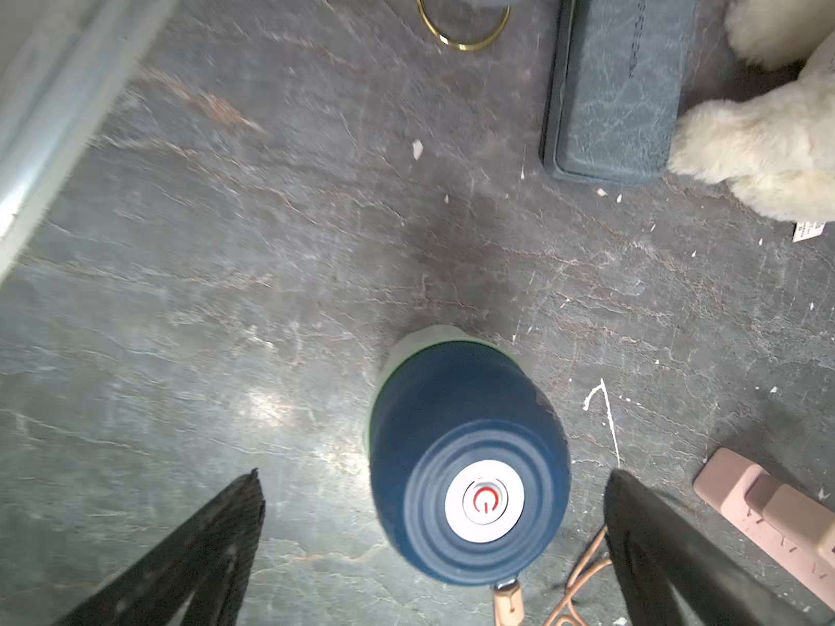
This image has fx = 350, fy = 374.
Vertical direction in the photo, the pink power strip at pixel column 814, row 544 to the white plush toy at pixel column 821, row 151: up.
To come in line with the gripper, the pink power strip at pixel column 814, row 544 has to travel across the image to the left.
The gripper backs away from the white plush toy at pixel column 821, row 151 by moving to the left.
